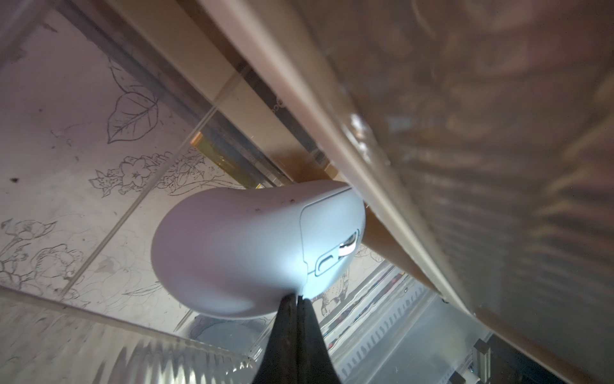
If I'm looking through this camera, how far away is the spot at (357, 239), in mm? Somewhere near 106 millimeters.
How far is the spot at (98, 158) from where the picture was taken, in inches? 5.9 inches, roughly.
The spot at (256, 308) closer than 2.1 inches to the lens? no
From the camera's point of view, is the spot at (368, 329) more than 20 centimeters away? yes
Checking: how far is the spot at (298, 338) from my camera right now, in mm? Its depth is about 70 millimeters.
